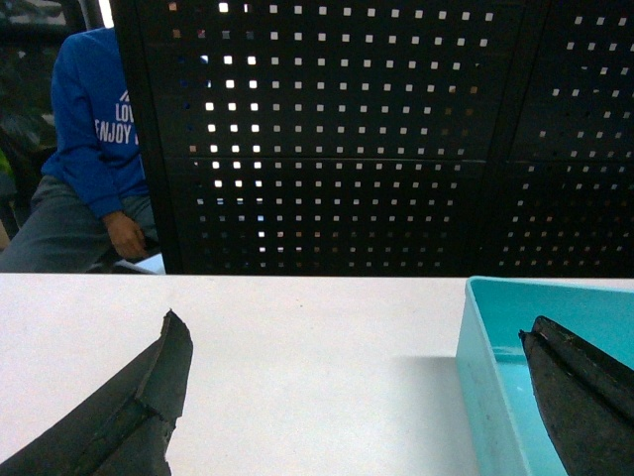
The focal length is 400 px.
Could you estimate how far the spot at pixel 534,212 is from the camera?
I'd say 79.7 cm.
quick q: the spot at pixel 552,384 farther from cam than the spot at pixel 55,188?
nope
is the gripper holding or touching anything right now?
No, there's nothing between the fingers and they don't appear to be gripping anything.
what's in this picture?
A white tabletop with part of a teal container on the right, a black perforated panel behind it, a seated person partly visible at the left, and dark gripper fingers at the lower edges.
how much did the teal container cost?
Can't tell, the photo doesn't show its price.
